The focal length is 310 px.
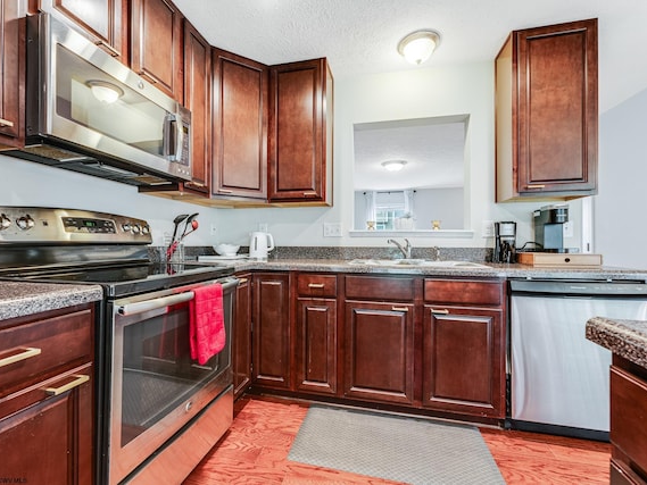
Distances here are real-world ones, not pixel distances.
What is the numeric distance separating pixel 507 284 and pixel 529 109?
3.73ft

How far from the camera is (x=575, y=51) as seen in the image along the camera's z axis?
193cm

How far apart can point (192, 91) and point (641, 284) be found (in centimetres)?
266

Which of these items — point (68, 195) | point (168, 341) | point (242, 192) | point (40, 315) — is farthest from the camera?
point (242, 192)

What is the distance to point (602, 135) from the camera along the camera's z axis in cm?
314

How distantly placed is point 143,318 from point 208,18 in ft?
5.82

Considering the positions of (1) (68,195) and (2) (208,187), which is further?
(2) (208,187)

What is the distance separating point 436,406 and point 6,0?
2494mm

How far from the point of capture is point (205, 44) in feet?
6.68

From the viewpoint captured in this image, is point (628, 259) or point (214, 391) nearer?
point (214, 391)

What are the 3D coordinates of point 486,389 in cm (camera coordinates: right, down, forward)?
(89, 80, 174)

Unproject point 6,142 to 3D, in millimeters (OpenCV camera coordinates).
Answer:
(-1034, -326, 999)

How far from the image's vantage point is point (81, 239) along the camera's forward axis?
55.5 inches

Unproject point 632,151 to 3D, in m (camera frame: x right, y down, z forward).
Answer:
(2.71, -0.80, 2.82)

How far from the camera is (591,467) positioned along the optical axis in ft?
4.83

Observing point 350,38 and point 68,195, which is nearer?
point 68,195

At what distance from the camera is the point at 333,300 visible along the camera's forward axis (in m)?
1.93

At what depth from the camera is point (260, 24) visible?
190 cm

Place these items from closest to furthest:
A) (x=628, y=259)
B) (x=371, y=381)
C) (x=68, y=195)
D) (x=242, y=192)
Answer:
(x=68, y=195)
(x=371, y=381)
(x=242, y=192)
(x=628, y=259)

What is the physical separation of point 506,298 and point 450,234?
73 centimetres

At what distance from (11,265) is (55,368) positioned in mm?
626

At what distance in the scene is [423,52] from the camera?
6.80 ft

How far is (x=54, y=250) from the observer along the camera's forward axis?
1.29 meters
